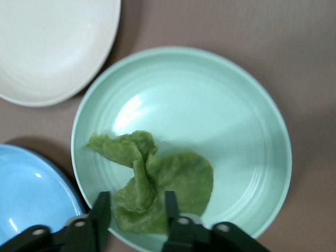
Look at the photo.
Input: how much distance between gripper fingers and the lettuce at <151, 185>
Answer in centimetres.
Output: 4.4 cm
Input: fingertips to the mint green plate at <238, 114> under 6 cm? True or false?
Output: false
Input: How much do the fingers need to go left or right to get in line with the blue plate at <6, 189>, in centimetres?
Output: left by 17.8 cm
